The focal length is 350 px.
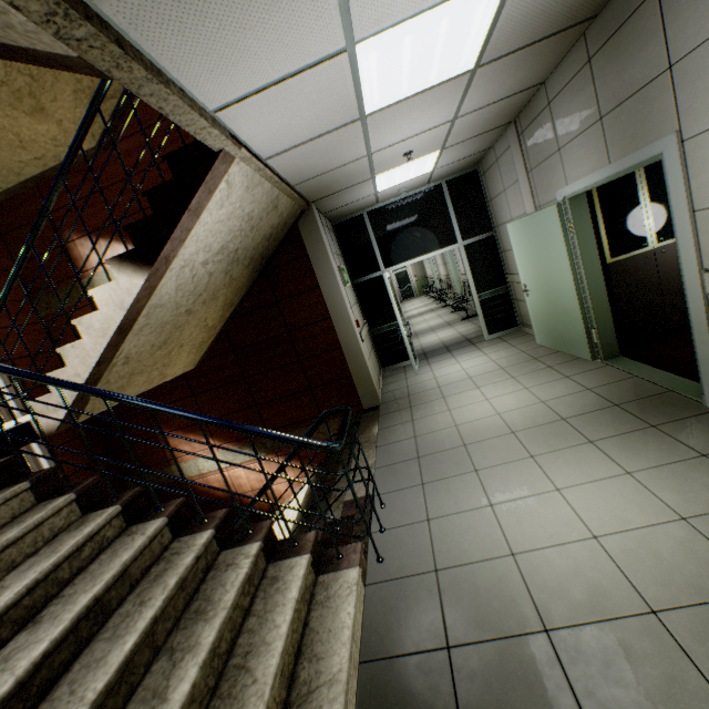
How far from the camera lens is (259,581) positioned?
229 cm

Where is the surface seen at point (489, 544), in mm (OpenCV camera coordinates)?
(911, 1285, 2398)

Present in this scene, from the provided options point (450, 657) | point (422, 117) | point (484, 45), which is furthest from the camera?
point (422, 117)

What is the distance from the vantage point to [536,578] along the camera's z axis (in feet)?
6.73

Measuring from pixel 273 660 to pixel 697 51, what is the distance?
423 centimetres

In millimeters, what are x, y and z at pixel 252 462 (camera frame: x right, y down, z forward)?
(-1820, 1919, 6297)

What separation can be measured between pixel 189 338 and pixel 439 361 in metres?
4.52

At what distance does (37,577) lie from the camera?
1.87 m

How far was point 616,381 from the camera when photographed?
3.92 meters

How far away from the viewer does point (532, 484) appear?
9.22 feet

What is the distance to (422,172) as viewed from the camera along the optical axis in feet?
18.9

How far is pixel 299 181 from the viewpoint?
418cm

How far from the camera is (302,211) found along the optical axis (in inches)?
202

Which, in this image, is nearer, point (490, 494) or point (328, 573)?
point (328, 573)

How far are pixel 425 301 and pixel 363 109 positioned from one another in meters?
16.0

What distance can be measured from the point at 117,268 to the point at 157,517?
2.00m

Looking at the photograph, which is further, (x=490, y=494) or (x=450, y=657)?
(x=490, y=494)

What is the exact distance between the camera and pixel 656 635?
5.27 feet

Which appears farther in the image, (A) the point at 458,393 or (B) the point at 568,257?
(A) the point at 458,393

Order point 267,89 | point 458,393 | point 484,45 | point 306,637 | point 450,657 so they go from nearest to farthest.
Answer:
1. point 450,657
2. point 306,637
3. point 267,89
4. point 484,45
5. point 458,393

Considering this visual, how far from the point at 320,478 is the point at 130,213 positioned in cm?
504

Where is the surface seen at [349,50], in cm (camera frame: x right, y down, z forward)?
(-3, -191, 222)

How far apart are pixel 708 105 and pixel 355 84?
230 cm
